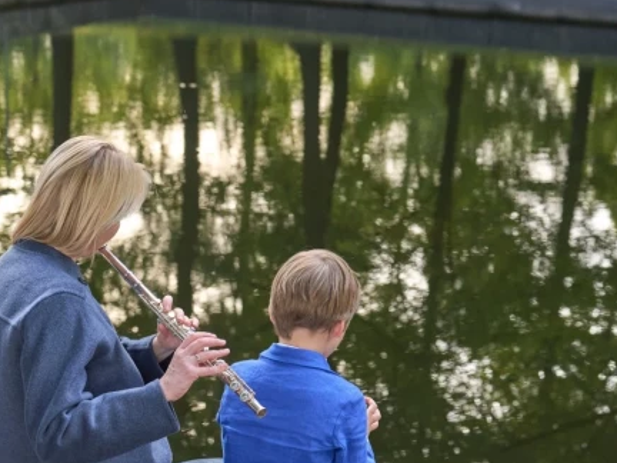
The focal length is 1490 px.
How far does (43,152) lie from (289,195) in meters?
1.98

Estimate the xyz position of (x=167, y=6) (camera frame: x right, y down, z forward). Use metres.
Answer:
(-1.62, -2.59, 17.07)

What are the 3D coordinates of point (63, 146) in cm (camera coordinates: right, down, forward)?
(-56, -20, 339)

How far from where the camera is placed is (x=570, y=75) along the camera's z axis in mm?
13582

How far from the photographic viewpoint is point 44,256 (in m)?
3.38

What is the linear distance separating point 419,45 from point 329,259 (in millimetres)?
11741

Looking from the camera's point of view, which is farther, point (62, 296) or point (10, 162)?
point (10, 162)

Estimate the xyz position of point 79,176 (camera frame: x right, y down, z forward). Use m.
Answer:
(-0.51, -0.12, 3.32)

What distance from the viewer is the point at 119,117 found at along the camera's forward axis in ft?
37.7

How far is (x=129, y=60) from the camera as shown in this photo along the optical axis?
1374cm

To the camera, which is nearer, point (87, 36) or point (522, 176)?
point (522, 176)

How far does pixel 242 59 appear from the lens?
14076 millimetres

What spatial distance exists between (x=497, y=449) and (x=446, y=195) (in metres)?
3.90

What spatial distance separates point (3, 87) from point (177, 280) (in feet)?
16.9

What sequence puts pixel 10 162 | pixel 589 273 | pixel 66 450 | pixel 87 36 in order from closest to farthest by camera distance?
1. pixel 66 450
2. pixel 589 273
3. pixel 10 162
4. pixel 87 36

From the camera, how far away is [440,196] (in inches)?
377

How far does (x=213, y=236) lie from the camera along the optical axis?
8408 mm

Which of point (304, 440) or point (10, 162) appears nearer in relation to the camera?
point (304, 440)

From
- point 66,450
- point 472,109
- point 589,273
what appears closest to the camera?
point 66,450

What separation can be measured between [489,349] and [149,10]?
10507 mm

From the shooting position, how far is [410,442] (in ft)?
19.2

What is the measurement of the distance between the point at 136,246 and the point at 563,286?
231 cm

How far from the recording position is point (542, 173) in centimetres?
1022
